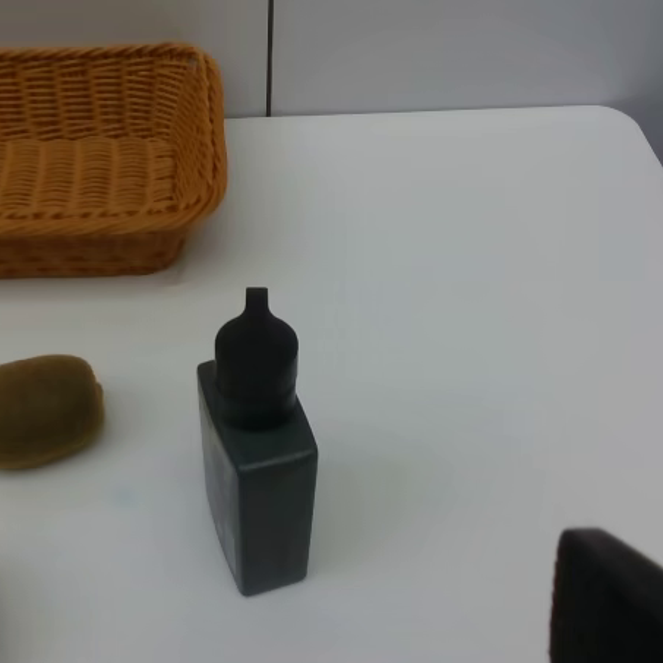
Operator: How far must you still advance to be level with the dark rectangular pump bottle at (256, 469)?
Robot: approx. 7.6 in
